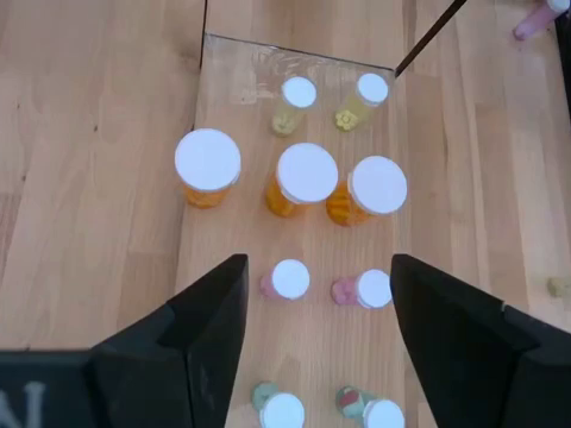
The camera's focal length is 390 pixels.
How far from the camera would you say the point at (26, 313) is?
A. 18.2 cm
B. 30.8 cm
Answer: B
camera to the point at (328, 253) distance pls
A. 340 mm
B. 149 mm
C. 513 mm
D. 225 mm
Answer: A
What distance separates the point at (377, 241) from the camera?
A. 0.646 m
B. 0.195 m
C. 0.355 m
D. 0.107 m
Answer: C
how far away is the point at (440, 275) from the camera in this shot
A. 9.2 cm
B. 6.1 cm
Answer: A
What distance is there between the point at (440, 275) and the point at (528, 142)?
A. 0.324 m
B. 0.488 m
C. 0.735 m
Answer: B
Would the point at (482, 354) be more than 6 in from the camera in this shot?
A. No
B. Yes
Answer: A
